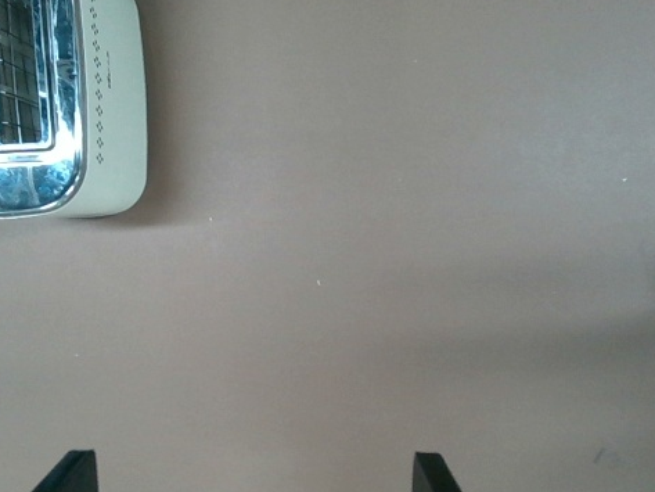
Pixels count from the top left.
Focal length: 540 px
depth to pixel column 360, row 282 ... 60 cm.
pixel column 65, row 47 distance from pixel column 255, row 458 ... 46 cm.
d(pixel column 360, row 282, pixel column 454, row 300) ... 11 cm.
depth at pixel column 454, row 300 ... 60 cm.
pixel column 110, row 232 camera depth ... 59 cm.
distance pixel column 542, row 331 to pixel column 110, row 232 ... 49 cm.
camera-to-pixel column 284, row 306 distance ... 60 cm.
pixel column 255, row 458 camera distance ... 61 cm.
